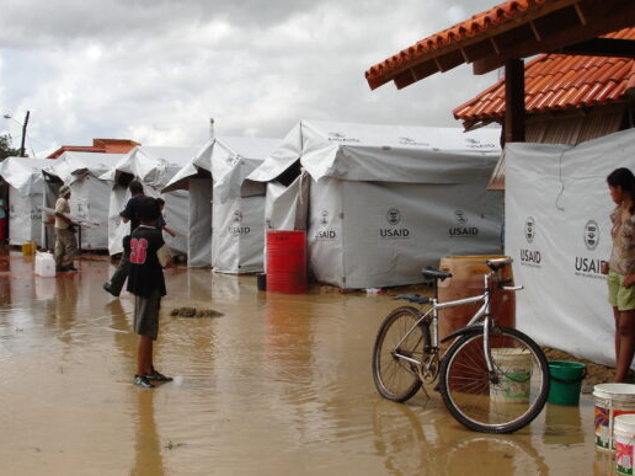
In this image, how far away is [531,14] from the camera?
20.4 ft

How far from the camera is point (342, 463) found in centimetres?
460

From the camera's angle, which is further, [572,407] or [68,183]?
[68,183]

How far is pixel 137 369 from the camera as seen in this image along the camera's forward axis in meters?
6.63

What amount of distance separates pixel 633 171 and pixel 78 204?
18190 mm

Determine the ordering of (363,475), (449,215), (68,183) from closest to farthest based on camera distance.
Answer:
(363,475) → (449,215) → (68,183)

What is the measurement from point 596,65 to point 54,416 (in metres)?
8.02

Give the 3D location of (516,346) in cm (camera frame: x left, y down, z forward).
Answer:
(-138, 75, 544)

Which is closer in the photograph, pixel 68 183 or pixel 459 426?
pixel 459 426

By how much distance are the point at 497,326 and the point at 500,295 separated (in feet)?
3.10

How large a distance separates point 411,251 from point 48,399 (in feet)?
27.4

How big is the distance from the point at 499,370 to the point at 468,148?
9.24 metres

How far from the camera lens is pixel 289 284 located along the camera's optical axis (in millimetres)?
12805

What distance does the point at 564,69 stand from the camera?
35.3ft

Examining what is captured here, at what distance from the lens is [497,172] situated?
398 inches

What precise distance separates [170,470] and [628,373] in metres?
3.84

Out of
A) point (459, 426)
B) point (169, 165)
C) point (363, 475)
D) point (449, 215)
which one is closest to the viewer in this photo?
point (363, 475)

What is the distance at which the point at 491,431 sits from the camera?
514 cm

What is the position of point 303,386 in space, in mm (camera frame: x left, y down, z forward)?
(120, 1251, 6479)

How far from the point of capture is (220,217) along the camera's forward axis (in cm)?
1634

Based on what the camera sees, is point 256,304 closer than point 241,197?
Yes

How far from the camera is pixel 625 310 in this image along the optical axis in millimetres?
6031

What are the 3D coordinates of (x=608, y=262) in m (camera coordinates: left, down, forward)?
(-2.32, 0.20, 6.27)
